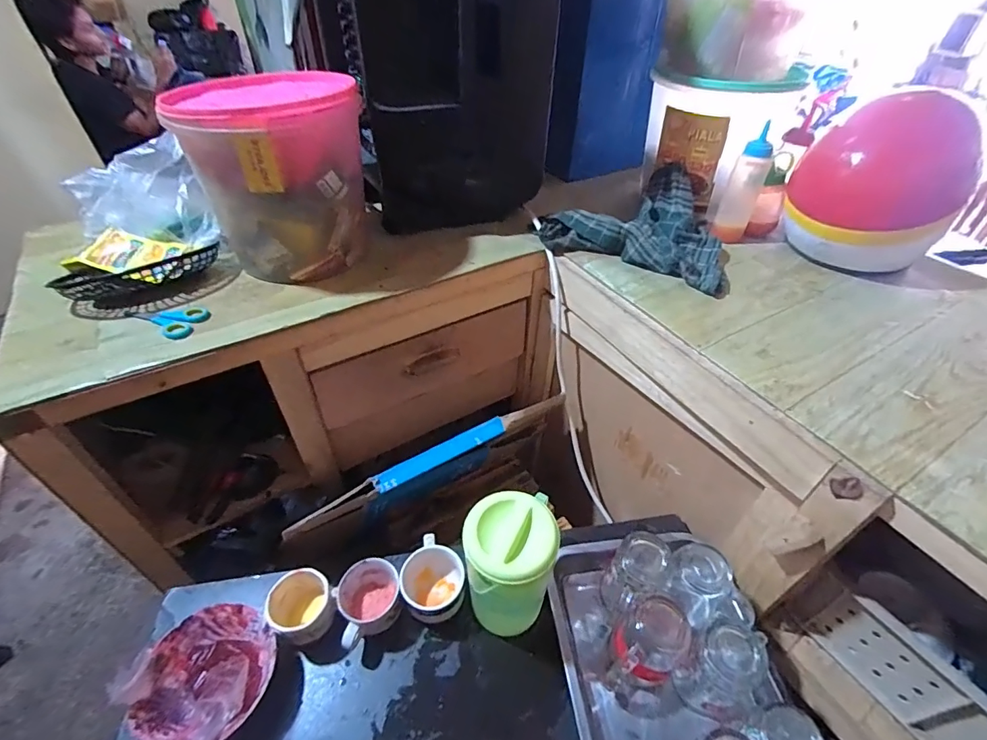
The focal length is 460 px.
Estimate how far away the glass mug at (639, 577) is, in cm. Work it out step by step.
Edge pixels: (600, 595), (671, 550)
Actual span ~ 11.5 cm
Span in the image = sqrt((671 - 600)**2 + (595 - 550)**2) = 84 px
Distance from the camera = focal length * actual span / span in the image = 460 * 11.5 / 84 = 63.0 cm
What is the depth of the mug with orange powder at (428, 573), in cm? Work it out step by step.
Edge pixels: (432, 533), (432, 624)
Actual span ~ 12.9 cm
Span in the image = 624 - 533 = 91 px
Distance from the camera = focal length * actual span / span in the image = 460 * 12.9 / 91 = 65.2 cm
